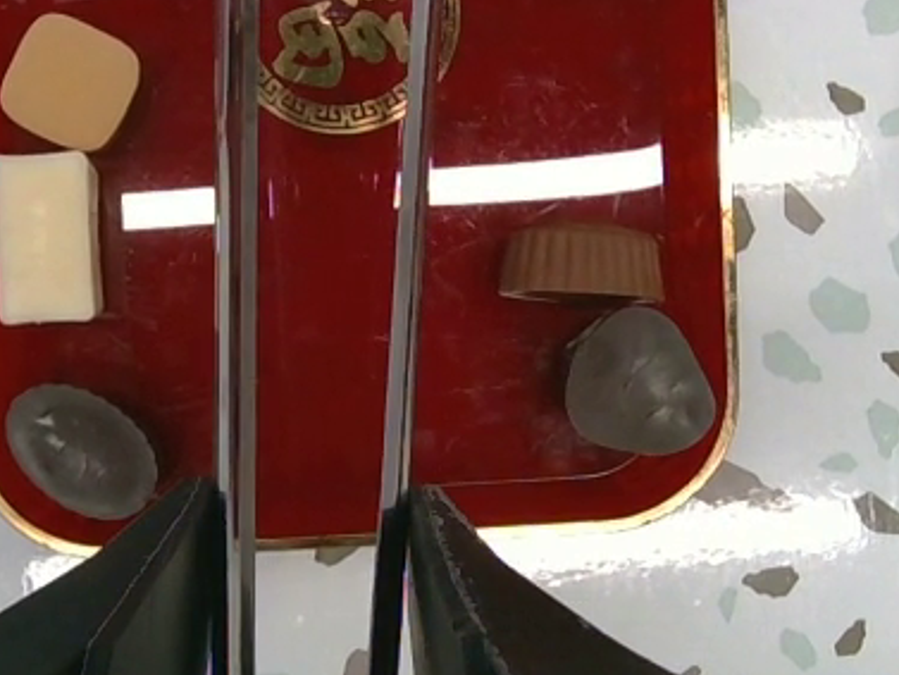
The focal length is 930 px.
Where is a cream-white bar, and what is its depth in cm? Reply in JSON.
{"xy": [46, 237], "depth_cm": 19.8}
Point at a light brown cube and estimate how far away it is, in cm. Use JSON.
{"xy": [72, 82], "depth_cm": 20.2}
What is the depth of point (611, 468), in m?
0.22
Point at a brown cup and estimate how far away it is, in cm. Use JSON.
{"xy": [583, 258], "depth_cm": 19.5}
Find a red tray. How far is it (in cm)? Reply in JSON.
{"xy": [325, 411], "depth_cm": 21.8}
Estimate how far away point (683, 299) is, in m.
0.21
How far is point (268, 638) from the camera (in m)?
0.22
